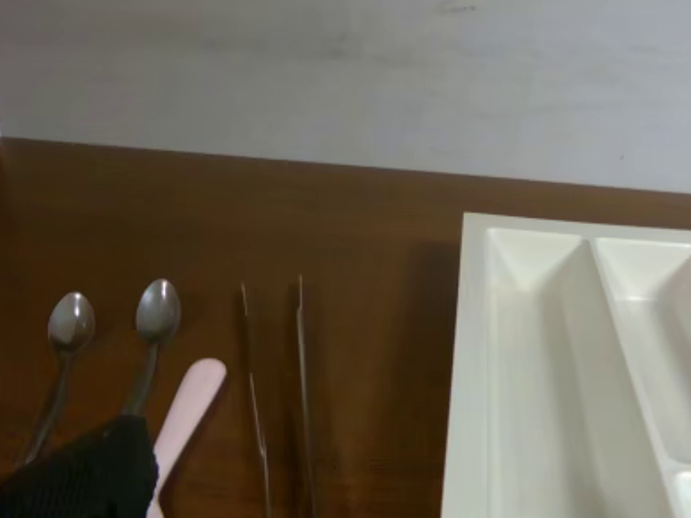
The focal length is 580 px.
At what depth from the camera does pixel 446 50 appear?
0.548 m

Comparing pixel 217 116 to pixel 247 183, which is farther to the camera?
pixel 217 116

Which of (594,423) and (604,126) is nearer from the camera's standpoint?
(594,423)

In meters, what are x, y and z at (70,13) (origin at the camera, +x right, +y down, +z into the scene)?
(-0.275, -0.250, 0.619)

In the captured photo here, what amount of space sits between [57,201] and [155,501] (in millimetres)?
370

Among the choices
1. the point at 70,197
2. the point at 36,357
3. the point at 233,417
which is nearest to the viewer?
the point at 233,417

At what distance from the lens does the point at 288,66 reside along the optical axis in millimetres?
593

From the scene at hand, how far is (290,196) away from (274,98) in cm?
11.7

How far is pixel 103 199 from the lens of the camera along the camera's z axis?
57.2 cm

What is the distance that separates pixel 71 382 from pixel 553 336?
0.298 m

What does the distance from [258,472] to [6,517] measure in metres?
0.241

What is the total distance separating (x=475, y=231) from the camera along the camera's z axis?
0.402 m

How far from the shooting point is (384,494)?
28.4 cm

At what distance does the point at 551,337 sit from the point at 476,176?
10.48 inches

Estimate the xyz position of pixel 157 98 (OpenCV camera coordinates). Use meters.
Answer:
(-0.198, -0.172, 0.645)

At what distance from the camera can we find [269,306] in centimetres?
41.9

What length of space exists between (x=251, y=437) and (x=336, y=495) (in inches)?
2.37

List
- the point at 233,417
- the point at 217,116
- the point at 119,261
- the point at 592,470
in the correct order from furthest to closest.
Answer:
the point at 217,116 > the point at 119,261 > the point at 233,417 > the point at 592,470

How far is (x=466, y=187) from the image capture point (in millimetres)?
580

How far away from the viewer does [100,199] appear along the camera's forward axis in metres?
0.572

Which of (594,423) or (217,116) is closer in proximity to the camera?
(594,423)

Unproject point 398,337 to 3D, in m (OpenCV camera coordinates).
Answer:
(0.036, 0.052, 0.383)

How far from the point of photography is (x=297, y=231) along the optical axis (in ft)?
1.667
